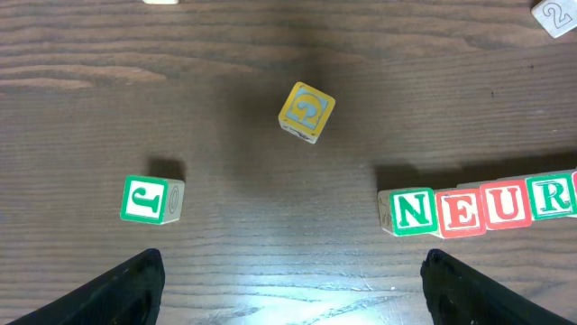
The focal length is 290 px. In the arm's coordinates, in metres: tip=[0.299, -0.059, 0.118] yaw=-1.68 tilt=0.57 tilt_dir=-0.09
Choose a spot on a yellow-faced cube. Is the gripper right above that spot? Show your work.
Yellow-faced cube: at (307, 108)
Spot straight below the gripper: (291, 226)
Offset right in the image ~ 0.011 m
Offset up in the image ~ 0.082 m
Image right, in the arm's axes = (cos(yaw), sin(yaw)) = (cos(-1.68), sin(-1.68)) = (-0.109, -0.994)
Image up, in the arm's axes = (-sin(yaw), cos(yaw)) = (0.994, -0.109)
Move = offset right * image right + offset up * image up = 0.011 * (-0.109, -0.994) + 0.082 * (0.994, -0.109) = (0.080, -0.020) m
New position = tip + move = (0.299, -0.059) + (0.080, -0.020) = (0.379, -0.079) m
Distance to move = sqrt(0.080**2 + (-0.020)**2) = 0.082 m
Lined up (within 0.02 m)? 0.082 >= 0.02, so no
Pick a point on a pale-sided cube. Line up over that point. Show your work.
Pale-sided cube: at (153, 198)
Spot straight below the gripper: (291, 226)
Offset right in the image ~ -0.092 m
Offset up in the image ~ 0.020 m
Image right, in the arm's axes = (cos(yaw), sin(yaw)) = (cos(-1.68), sin(-1.68)) = (-0.109, -0.994)
Image up, in the arm's axes = (-sin(yaw), cos(yaw)) = (0.994, -0.109)
Move = offset right * image right + offset up * image up = -0.092 * (-0.109, -0.994) + 0.020 * (0.994, -0.109) = (0.030, 0.089) m
New position = tip + move = (0.299, -0.059) + (0.030, 0.089) = (0.329, 0.030) m
Distance to move = sqrt(0.030**2 + 0.089**2) = 0.094 m
Lined up to begin with (within 0.02 m)? 0.094 >= 0.02, so no
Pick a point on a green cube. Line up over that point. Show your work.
Green cube: at (552, 190)
Spot straight below the gripper: (291, 226)
Offset right in the image ~ 0.171 m
Offset up in the image ~ 0.029 m
Image right, in the arm's axes = (cos(yaw), sin(yaw)) = (cos(-1.68), sin(-1.68)) = (-0.109, -0.994)
Image up, in the arm's axes = (-sin(yaw), cos(yaw)) = (0.994, -0.109)
Move = offset right * image right + offset up * image up = 0.171 * (-0.109, -0.994) + 0.029 * (0.994, -0.109) = (0.010, -0.173) m
New position = tip + move = (0.299, -0.059) + (0.010, -0.173) = (0.309, -0.232) m
Distance to move = sqrt(0.010**2 + (-0.173)**2) = 0.173 m
Lined up to begin with (within 0.02 m)? 0.173 >= 0.02, so no
